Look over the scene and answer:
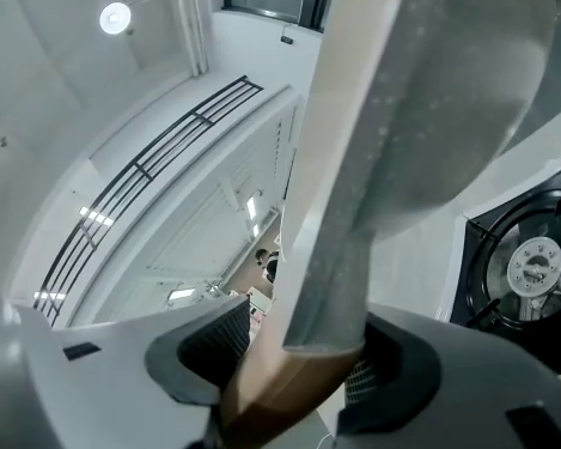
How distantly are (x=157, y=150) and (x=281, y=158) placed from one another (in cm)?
302.1

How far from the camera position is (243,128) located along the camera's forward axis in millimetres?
2413

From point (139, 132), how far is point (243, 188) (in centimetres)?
239.4

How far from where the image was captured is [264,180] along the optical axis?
4.89 m

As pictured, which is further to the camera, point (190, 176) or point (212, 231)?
point (212, 231)

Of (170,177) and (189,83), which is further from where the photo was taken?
(189,83)

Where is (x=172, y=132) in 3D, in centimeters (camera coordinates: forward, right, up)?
(257.4, -181.8, 150.5)

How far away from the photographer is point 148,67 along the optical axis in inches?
102.48

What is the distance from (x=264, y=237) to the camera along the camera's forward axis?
7027 millimetres

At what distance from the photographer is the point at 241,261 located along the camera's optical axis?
21.756 ft

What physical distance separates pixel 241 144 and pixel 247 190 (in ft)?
6.41

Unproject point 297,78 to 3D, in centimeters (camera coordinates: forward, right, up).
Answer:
(245.1, 25.3, 240.1)

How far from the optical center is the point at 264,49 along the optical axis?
2267 mm

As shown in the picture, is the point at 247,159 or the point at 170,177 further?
the point at 247,159

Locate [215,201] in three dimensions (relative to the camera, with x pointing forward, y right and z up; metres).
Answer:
(3.400, -1.254, 0.430)

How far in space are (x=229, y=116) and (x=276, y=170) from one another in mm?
2930

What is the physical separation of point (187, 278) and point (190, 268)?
9.79 inches

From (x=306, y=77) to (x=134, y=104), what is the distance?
10.653 feet

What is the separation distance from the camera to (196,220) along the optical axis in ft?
10.63

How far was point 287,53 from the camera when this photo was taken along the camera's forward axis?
2.14 metres

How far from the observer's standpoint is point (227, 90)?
9.467 feet
